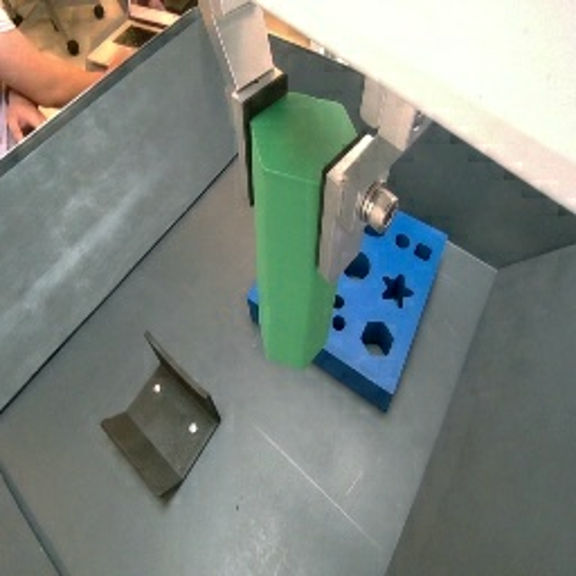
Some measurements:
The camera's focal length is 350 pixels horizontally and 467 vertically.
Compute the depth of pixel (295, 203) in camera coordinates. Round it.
Around 12 centimeters.

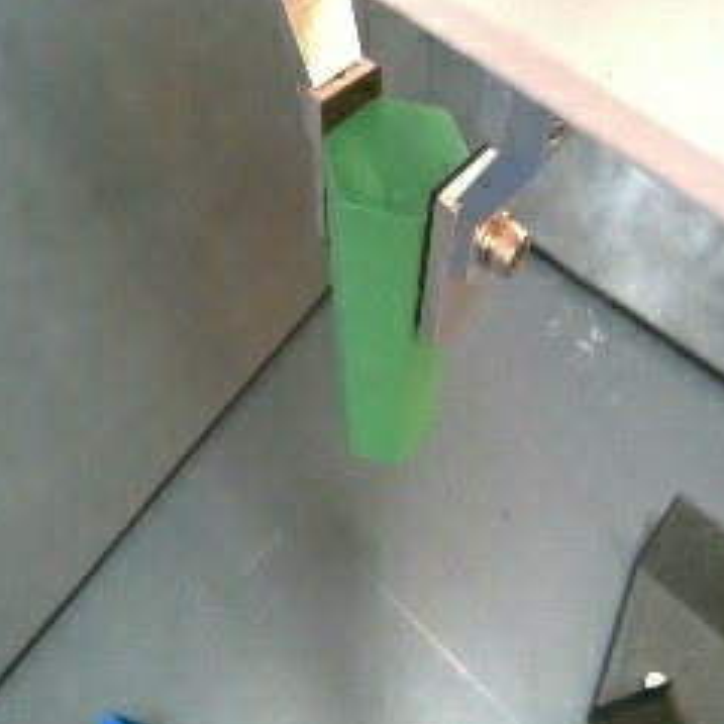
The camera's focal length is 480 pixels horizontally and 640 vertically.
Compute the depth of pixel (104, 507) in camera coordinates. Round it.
Around 27 centimeters.

